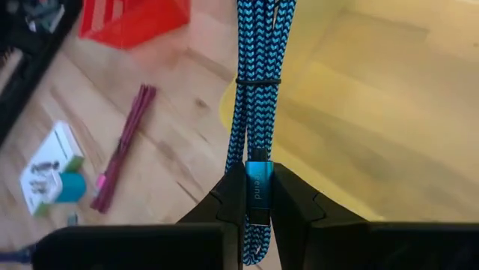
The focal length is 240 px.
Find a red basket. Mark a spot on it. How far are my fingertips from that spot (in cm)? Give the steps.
Where the fingertips would meet: pixel (261, 177), depth: about 10.9 cm
Red basket: pixel (122, 22), depth: about 29.3 cm
Ahead = object depth - fingertip depth = 29.3 - 10.9 = 18.4 cm
Right of the fingertips: about -15.0 cm
Down from the fingertips: about -15.5 cm
Straight-line distance = sqrt(ahead^2 + right^2 + down^2) = sqrt(18.4^2 + (-15.0)^2 + (-15.5)^2) = 28.4 cm
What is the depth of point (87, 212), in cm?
31.6
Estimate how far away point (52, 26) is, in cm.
44.5
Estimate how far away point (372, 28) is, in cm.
20.3
